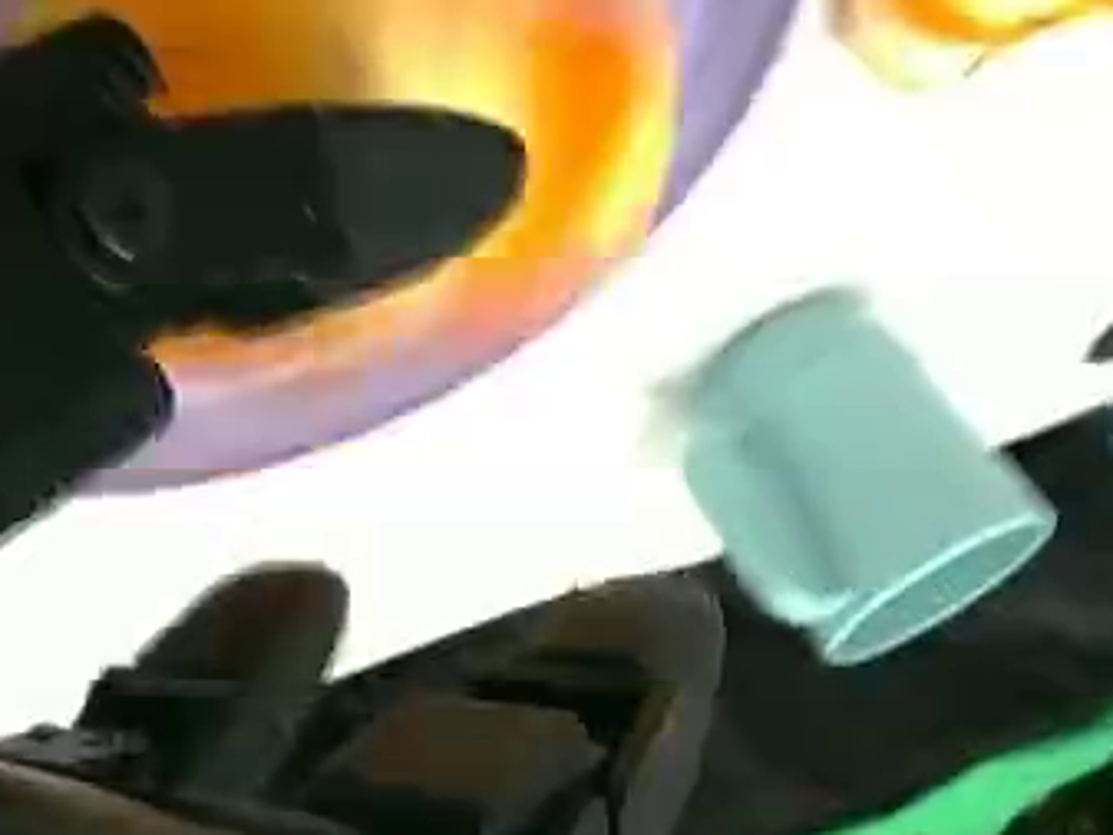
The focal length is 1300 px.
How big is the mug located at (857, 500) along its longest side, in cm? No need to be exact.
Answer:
11 centimetres
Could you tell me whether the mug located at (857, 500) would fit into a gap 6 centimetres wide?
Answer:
Nope
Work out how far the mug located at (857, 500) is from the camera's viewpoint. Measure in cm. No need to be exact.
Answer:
37 centimetres
